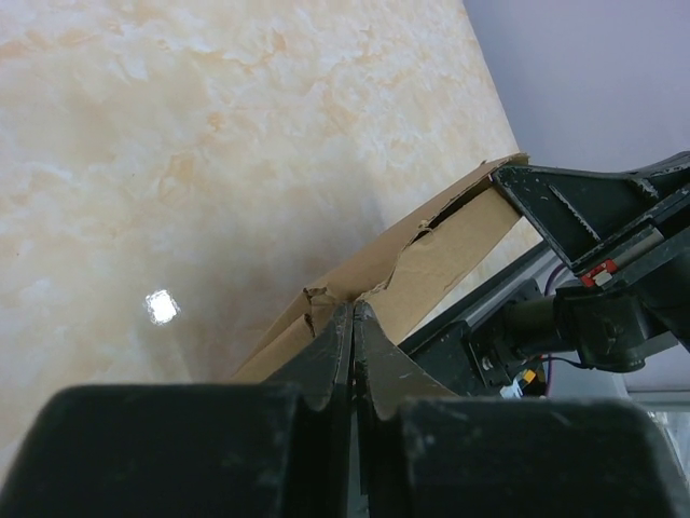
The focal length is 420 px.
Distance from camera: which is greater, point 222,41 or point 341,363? Point 222,41
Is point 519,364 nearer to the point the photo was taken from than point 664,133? Yes
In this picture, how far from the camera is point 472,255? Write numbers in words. Twenty-two centimetres
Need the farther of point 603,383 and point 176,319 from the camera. Point 603,383
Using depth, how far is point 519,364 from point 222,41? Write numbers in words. Forty-three centimetres
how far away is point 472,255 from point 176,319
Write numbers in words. Seventeen centimetres
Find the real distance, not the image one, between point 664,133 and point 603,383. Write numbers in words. Thirty-eight centimetres
